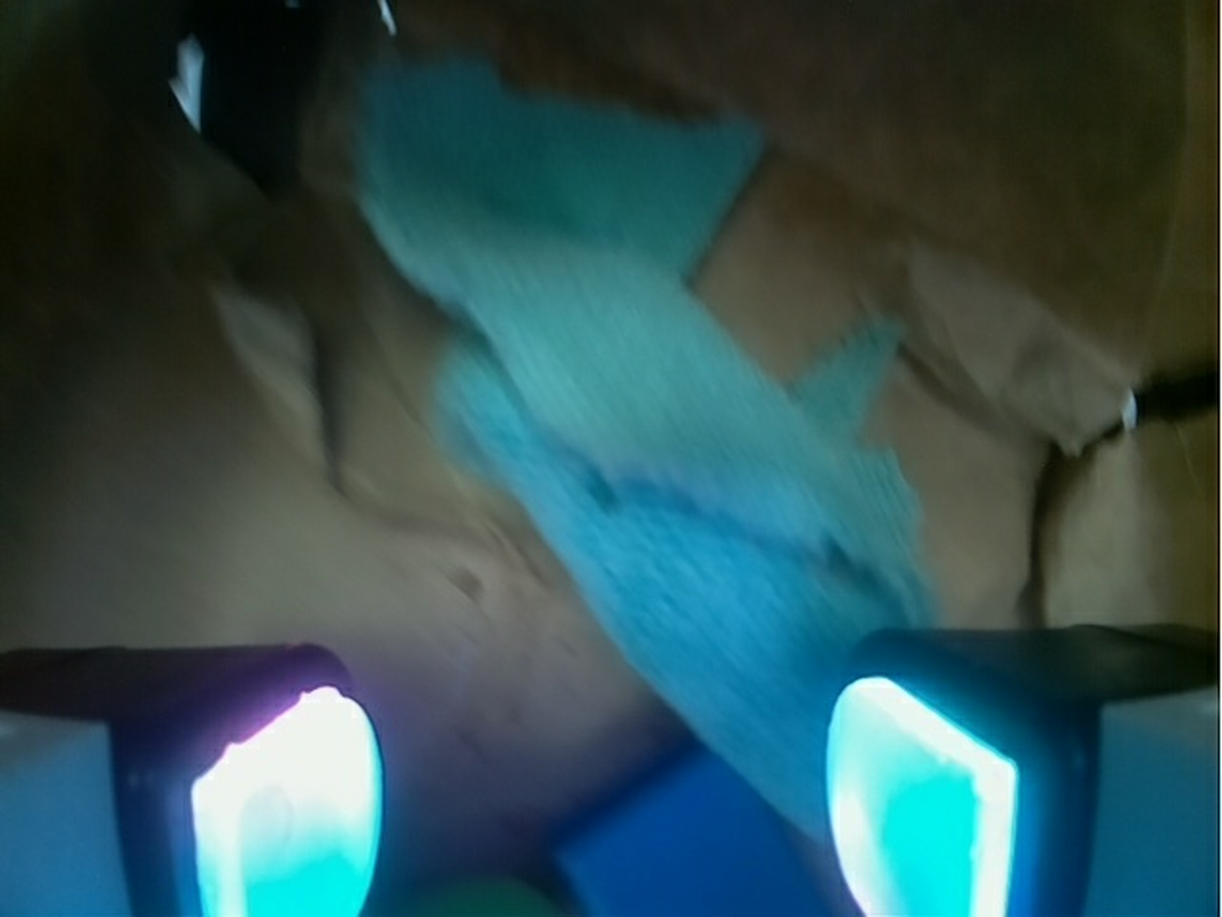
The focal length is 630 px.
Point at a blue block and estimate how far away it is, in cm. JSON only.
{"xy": [669, 841], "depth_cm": 9.0}
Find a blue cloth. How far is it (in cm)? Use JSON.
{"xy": [650, 478], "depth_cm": 7.7}
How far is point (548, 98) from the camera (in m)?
0.097
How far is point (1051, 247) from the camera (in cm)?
9.8
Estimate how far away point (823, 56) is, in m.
0.087
